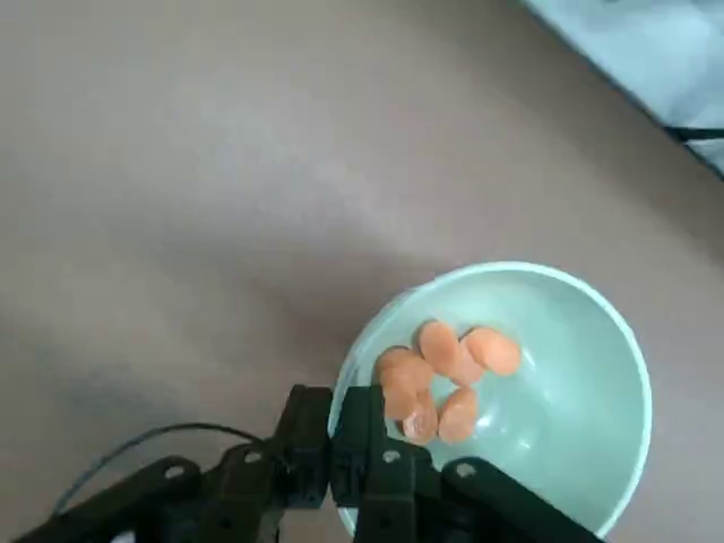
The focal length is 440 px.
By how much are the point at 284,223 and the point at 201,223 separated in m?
0.05

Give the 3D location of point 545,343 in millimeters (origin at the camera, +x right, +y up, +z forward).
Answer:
(72, -27, 174)

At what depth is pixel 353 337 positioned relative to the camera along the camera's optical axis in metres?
0.26

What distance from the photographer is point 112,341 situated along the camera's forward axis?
0.812 ft

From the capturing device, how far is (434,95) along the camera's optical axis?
256mm

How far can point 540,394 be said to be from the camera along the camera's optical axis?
0.18 metres

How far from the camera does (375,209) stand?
257 mm

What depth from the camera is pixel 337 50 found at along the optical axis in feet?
0.81

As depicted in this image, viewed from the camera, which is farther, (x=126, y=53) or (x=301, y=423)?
(x=126, y=53)

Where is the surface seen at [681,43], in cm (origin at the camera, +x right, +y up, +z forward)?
(19.3, 14.2, 26.5)

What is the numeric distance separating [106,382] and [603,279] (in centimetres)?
30.6

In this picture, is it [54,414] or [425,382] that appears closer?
[425,382]

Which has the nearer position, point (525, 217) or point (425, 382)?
point (425, 382)

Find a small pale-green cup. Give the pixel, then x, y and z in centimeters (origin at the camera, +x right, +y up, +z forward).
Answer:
(566, 373), at (7.9, -3.9, 17.2)

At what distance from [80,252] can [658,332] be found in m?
0.35

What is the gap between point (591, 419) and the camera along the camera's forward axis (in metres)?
0.16

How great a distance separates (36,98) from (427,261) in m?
0.23

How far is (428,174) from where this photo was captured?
259 mm
